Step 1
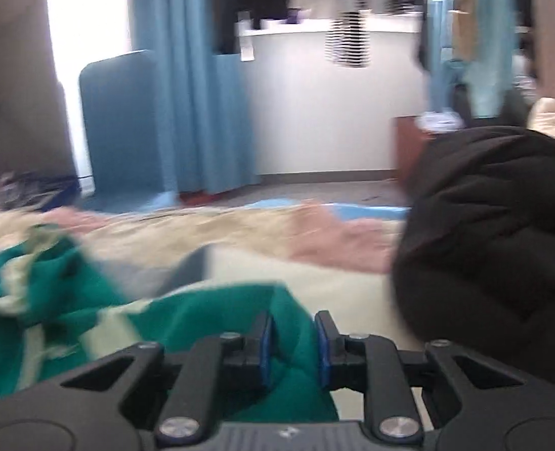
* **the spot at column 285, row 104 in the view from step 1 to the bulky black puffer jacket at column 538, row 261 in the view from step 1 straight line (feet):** 7
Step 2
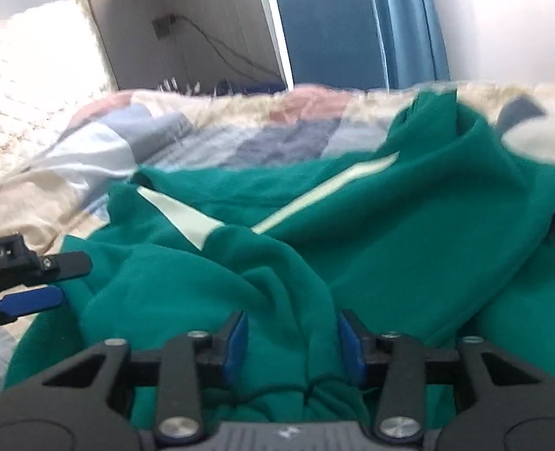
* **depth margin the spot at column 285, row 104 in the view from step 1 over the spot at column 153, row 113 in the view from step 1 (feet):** 3
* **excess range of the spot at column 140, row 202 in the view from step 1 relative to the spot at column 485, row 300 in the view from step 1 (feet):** 3
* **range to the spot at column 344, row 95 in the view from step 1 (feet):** 7
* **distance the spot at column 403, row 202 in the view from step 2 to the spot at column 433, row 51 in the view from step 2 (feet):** 7
